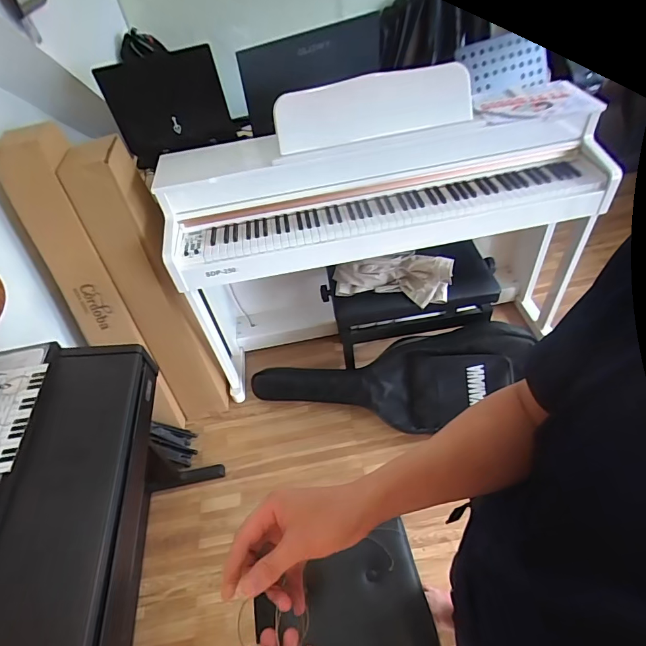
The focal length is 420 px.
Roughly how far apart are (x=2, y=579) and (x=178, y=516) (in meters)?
0.797

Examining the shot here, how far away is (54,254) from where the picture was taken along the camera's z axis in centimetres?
129.9

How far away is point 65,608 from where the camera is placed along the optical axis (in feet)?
2.362

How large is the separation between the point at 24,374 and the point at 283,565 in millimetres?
847

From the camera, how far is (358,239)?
4.025 feet

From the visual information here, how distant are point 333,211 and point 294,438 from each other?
85.5 cm

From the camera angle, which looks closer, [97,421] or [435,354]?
[97,421]

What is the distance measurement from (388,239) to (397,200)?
6.43 inches

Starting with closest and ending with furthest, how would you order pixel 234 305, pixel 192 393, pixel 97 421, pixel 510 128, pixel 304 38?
pixel 97 421, pixel 510 128, pixel 304 38, pixel 192 393, pixel 234 305

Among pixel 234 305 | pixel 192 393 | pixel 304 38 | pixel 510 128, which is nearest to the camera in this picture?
pixel 510 128

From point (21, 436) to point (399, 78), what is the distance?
4.047 feet

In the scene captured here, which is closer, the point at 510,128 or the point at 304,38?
the point at 510,128

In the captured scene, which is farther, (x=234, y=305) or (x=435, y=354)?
(x=234, y=305)

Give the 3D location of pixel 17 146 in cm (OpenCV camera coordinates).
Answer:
(-83.6, -48.2, 113.8)

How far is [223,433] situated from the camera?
5.429 ft

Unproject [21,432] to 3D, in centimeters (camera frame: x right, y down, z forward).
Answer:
(-59.7, 21.7, 82.3)

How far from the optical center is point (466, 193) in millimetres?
1311

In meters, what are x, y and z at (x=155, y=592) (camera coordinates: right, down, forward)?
(-0.533, 0.856, 1.322)

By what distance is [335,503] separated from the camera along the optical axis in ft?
1.224

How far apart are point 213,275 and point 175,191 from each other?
0.885ft

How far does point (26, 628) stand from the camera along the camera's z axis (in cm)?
68.1

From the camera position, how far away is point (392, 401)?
1476mm

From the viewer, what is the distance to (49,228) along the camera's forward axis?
1.261m
